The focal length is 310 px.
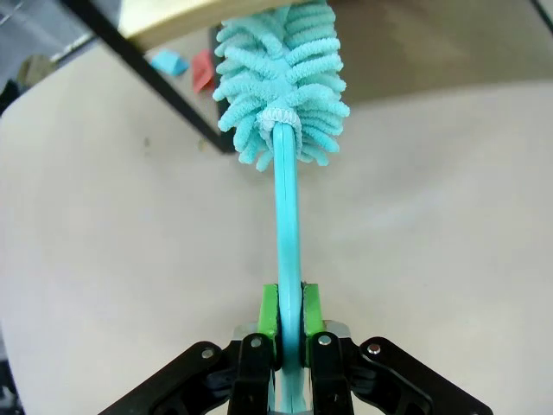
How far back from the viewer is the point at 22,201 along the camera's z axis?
30.4 centimetres

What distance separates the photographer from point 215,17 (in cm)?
10.9

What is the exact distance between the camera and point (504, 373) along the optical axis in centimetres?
20.0

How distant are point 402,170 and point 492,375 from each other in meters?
0.20

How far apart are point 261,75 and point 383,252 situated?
6.42 inches

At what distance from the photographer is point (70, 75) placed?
316mm

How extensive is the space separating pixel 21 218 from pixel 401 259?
1.416 ft

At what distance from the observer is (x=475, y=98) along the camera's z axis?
0.767 feet

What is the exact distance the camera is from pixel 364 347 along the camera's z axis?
0.10 m

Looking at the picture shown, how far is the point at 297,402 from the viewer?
0.12 metres

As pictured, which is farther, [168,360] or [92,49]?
[92,49]

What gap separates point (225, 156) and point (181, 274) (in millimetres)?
108

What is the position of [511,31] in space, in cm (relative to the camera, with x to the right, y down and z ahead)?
(25.5, -20.0, 23.3)

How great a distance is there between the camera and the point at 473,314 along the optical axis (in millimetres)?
214

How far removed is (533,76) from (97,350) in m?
0.53

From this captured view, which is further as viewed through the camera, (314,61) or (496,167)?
(496,167)

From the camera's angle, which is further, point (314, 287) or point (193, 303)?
point (193, 303)

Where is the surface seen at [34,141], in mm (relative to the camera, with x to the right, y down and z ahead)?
(-322, -94, 313)

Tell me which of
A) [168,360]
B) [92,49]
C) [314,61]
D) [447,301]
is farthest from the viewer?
[92,49]

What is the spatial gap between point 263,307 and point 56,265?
0.942 ft

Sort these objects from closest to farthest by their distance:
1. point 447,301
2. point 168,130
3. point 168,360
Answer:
point 447,301 → point 168,360 → point 168,130

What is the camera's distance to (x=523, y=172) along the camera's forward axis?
219mm

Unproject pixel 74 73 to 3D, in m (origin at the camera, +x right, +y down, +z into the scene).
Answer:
(-0.267, -0.180, 0.315)
